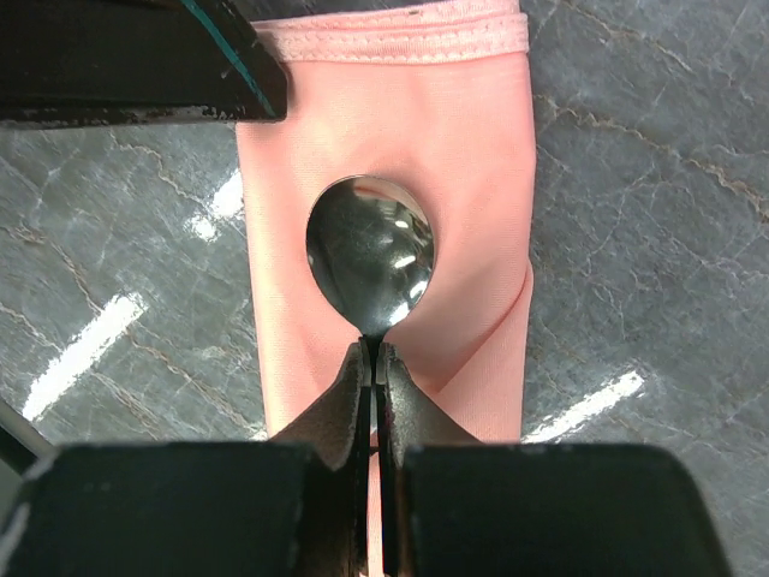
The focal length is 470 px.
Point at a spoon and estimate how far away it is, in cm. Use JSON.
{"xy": [369, 235], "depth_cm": 13.0}
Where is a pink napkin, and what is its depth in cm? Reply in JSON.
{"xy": [412, 96], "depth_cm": 12.4}
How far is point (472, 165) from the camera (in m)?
0.127
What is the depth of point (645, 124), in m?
0.129
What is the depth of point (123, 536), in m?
0.031
